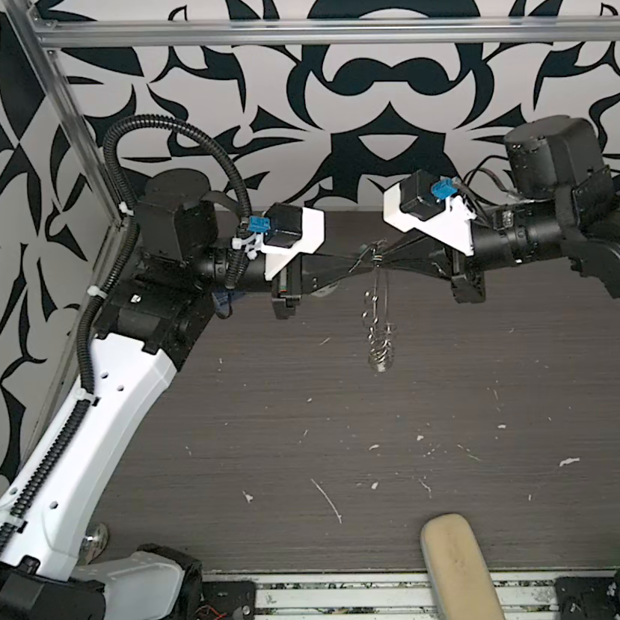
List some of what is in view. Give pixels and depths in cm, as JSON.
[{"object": "beige glasses case", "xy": [464, 580], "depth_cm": 74.6}]
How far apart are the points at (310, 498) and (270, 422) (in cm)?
14.0
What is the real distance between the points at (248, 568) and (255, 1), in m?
0.864
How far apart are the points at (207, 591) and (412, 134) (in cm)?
84.9
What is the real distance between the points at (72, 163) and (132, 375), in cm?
81.6
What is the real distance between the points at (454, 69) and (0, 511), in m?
0.923
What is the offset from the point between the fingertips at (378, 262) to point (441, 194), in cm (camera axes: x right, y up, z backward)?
4.8, 5.4, 12.0
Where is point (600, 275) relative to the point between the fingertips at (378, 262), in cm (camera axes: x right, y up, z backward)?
16.7, -1.2, 14.5
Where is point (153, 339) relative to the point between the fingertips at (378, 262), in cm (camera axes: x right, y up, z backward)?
-19.2, -6.7, 10.5
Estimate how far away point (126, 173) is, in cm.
118.6
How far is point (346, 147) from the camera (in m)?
1.149
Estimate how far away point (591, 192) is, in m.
0.459
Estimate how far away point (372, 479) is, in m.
0.870
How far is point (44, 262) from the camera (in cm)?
99.5
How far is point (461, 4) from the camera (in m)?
0.930
